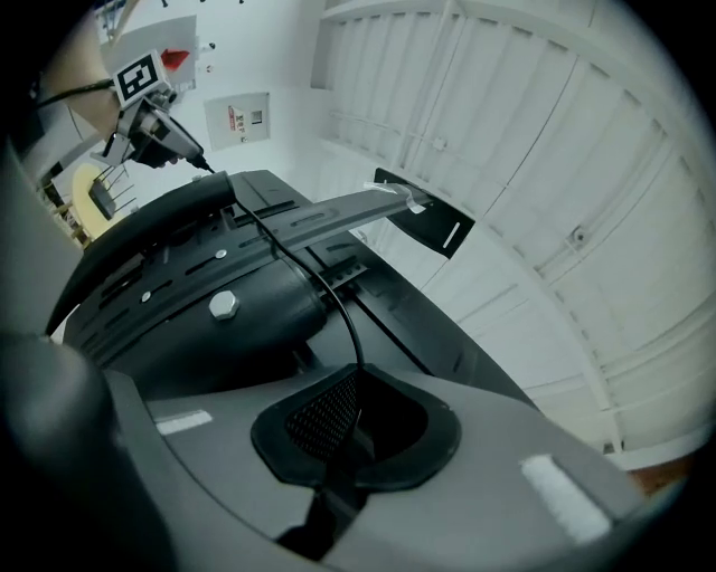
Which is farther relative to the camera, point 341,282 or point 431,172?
point 431,172

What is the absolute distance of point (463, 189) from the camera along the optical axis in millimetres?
1047

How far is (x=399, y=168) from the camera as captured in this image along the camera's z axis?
1.310 m

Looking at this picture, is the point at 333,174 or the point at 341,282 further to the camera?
the point at 333,174

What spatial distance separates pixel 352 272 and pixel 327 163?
7.591 feet

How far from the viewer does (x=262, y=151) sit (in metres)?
1.279

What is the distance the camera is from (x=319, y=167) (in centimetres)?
189.2

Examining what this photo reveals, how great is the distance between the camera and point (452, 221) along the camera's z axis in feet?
0.971

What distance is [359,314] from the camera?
227 mm

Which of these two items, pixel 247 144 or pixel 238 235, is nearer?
pixel 238 235

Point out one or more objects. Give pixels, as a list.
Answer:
- cable (355,337)

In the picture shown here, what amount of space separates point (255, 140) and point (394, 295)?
1.941m

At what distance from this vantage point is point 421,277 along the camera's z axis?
71.72 inches

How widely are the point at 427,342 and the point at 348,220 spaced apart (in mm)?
197

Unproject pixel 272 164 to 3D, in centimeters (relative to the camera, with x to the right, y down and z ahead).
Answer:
(-93.4, -128.7, 146.6)

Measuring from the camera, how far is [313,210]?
0.651ft

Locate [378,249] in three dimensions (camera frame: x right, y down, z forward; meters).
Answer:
(0.243, -0.444, 2.106)

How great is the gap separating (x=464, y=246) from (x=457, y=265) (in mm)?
203
